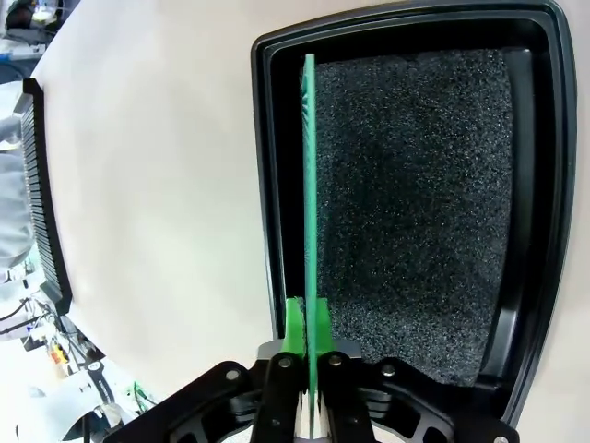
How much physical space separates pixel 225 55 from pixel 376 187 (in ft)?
0.453

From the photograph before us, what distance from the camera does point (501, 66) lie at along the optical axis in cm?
10.6

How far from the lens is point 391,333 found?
16.3cm

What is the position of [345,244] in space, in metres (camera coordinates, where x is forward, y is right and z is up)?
(0.167, 0.025, -0.008)

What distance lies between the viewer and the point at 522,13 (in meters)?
0.079

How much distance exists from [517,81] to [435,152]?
0.049 meters

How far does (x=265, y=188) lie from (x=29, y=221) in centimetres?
137.5

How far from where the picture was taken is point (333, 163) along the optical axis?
162 mm

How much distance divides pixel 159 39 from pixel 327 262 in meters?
0.234

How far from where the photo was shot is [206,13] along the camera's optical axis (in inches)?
7.89

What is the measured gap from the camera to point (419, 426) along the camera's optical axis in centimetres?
8.2

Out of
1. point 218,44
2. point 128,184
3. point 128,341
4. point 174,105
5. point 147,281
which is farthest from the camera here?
point 128,341

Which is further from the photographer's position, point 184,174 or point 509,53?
point 184,174

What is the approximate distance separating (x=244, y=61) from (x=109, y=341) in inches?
20.49

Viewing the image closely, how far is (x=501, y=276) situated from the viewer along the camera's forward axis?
4.96 inches

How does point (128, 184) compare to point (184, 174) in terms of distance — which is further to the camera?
point (128, 184)

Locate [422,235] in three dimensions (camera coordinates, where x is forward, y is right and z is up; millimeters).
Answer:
(144, 58, -4)

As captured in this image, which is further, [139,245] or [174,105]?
[139,245]

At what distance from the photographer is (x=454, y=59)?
116 mm

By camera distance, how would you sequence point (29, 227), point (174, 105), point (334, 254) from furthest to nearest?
point (29, 227) > point (174, 105) > point (334, 254)

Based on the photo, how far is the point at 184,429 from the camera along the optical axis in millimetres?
79

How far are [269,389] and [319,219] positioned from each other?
100 millimetres

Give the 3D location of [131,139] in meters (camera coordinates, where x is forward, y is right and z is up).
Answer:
(0.291, -0.162, 0.086)
